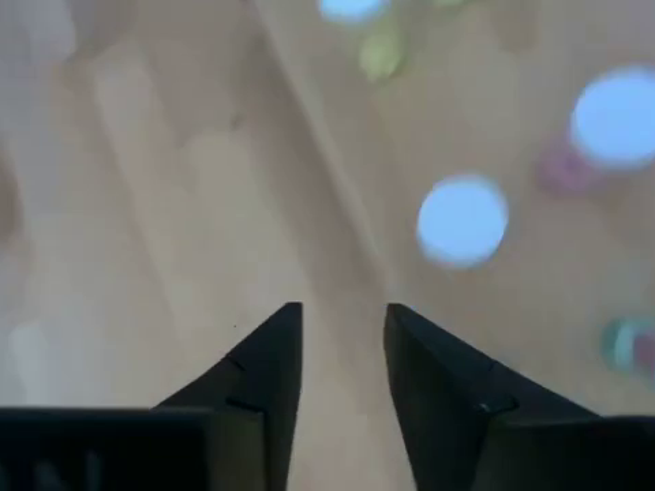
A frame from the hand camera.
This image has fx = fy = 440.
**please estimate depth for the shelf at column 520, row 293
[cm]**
roughly 19 cm

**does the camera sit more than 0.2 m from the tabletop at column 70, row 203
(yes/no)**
yes

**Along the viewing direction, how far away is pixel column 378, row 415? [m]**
roughly 0.25 m

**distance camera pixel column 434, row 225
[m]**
roughly 0.14 m

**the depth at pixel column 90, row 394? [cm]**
roughly 30 cm

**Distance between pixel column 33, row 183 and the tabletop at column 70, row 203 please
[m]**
roughly 0.04 m

